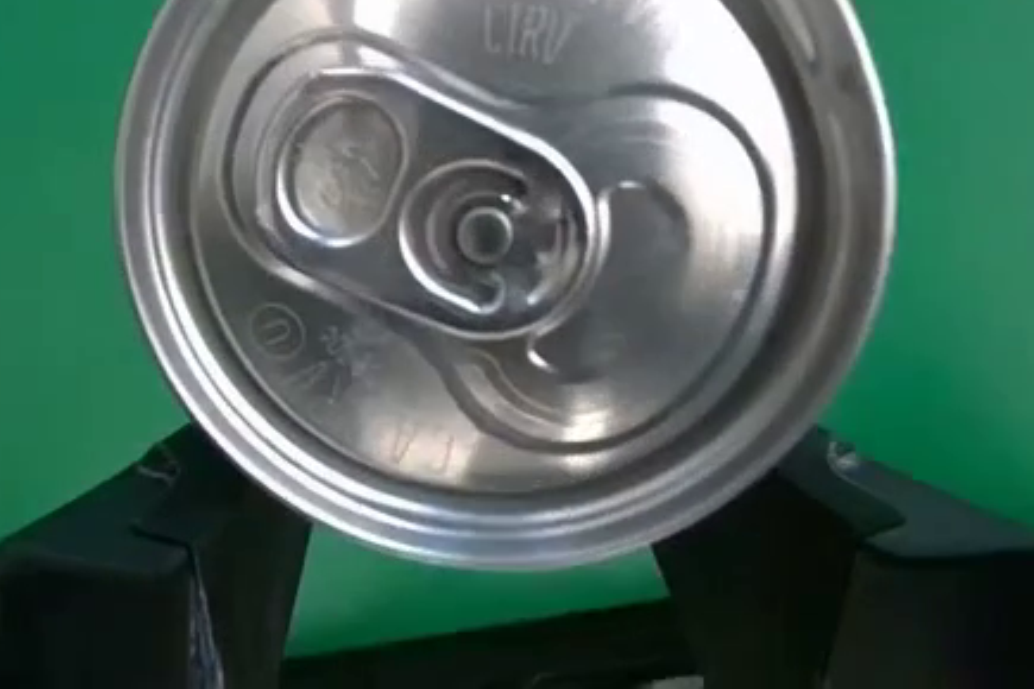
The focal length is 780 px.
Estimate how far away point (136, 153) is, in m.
0.065
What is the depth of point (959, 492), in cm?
19.0
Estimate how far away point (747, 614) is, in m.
0.074
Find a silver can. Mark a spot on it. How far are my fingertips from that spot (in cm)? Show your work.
Where the fingertips would meet: at (490, 392), depth ≈ 10.9 cm
Silver can: at (505, 150), depth ≈ 6.5 cm
Ahead = object depth − fingertip depth = 6.5 − 10.9 = -4.4 cm
Right of the fingertips ≈ -0.3 cm
Down from the fingertips ≈ -2.8 cm
Distance = √(ahead² + right² + down²) = √((-4.4)² + (-0.3)² + (-2.8)²) = 5.2 cm
